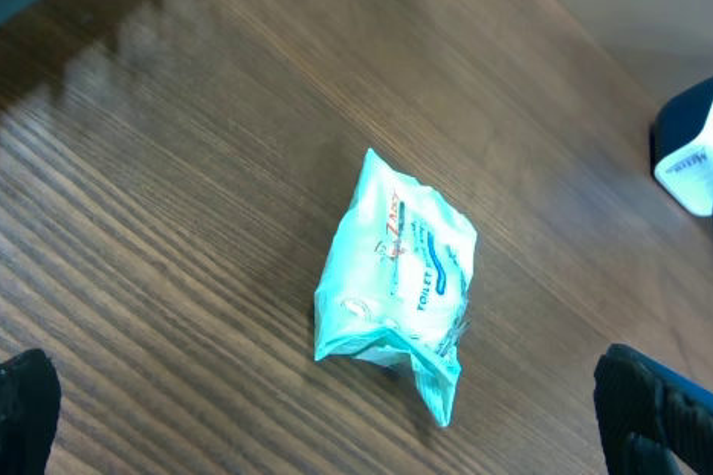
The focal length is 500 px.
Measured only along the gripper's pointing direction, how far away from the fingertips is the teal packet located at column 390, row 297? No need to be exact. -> 0.10 metres
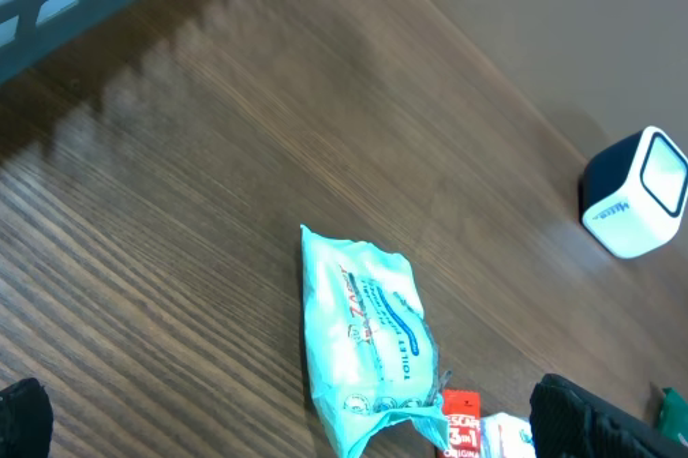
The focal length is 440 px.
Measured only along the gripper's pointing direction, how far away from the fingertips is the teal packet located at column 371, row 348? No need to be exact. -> 0.10 metres
